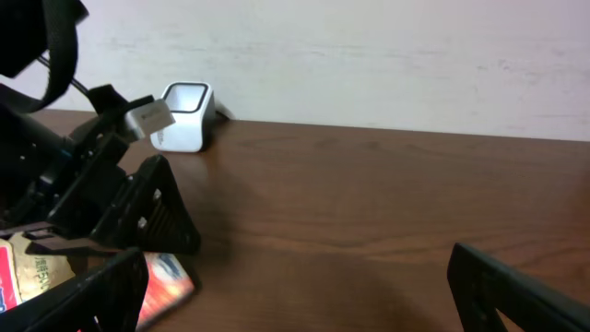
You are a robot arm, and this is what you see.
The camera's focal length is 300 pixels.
Operator: how far r the fingers from the small white barcode scanner seen at (185, 136)
Use inches. Round it.
Robot: 17 inches
